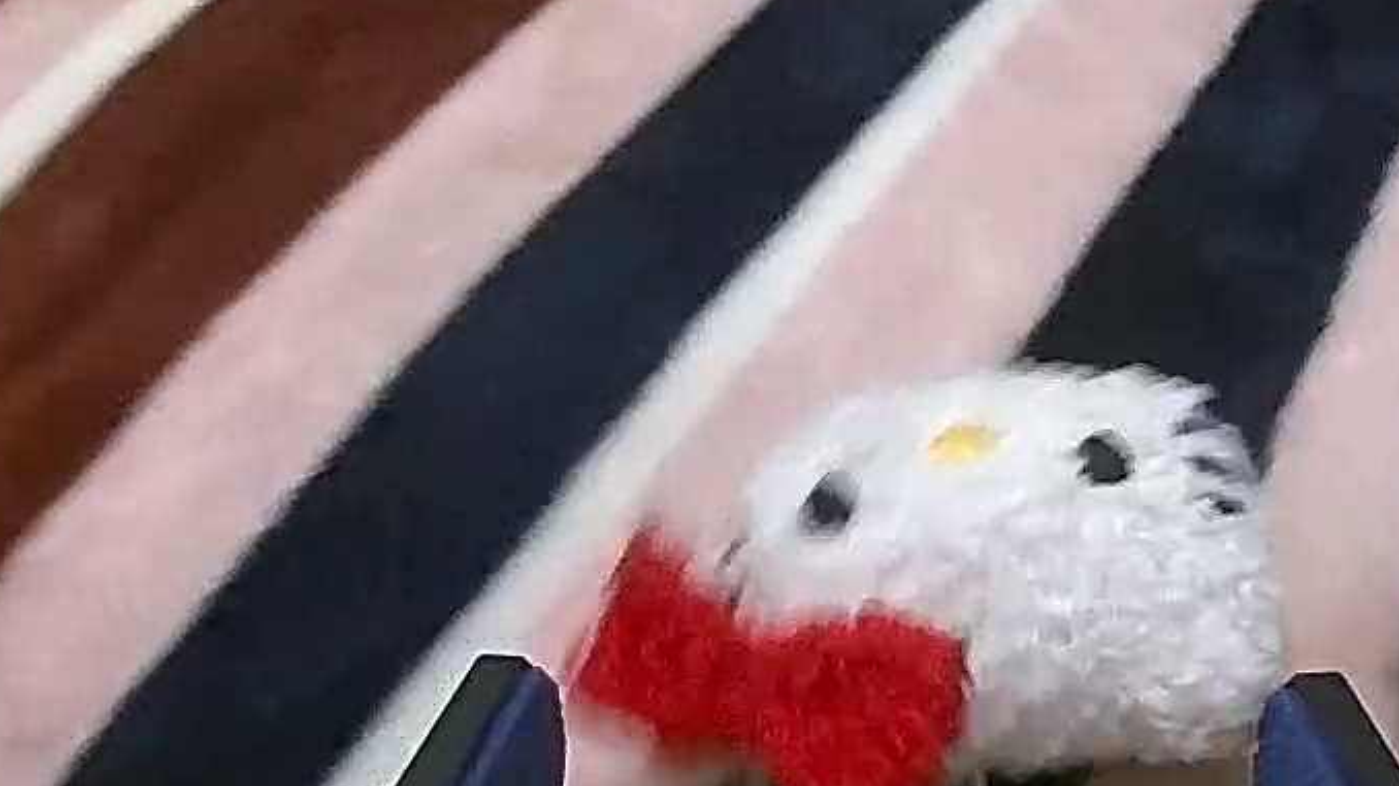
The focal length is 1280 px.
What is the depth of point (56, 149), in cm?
20.0
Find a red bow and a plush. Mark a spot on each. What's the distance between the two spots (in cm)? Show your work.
Red bow: at (844, 708), depth ~ 11.3 cm
Plush: at (1003, 570), depth ~ 11.5 cm
Gap in the image plane ~ 1.9 cm
Depth gap = 11.5 - 11.3 = 0.2 cm
Distance = sqrt(gap in the image plane**2 + depth gap**2) = sqrt(1.9**2 + 0.2**2) = 1.9 cm
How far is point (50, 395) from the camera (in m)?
0.166
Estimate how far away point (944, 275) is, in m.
0.170
